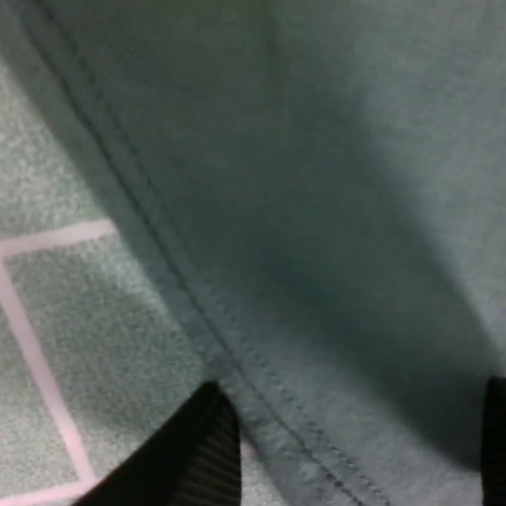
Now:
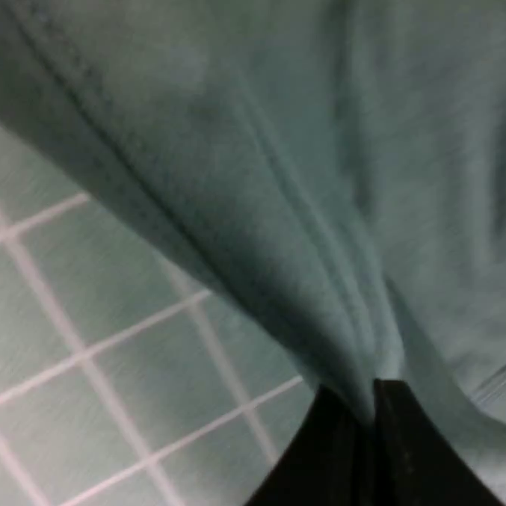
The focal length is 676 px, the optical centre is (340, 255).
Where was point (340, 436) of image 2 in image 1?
on the gripper
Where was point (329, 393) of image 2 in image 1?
on the gripper
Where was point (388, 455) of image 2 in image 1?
on the gripper
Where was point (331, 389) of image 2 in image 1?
on the gripper
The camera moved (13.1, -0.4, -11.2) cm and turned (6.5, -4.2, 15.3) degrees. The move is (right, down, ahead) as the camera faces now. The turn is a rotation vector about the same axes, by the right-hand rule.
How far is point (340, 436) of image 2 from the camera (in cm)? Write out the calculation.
Match in image 1: it moves with the camera, so can't triangulate
Depth ≈ 9.4 cm
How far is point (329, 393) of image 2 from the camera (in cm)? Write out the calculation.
Match in image 1: it moves with the camera, so can't triangulate
Depth ≈ 10.8 cm
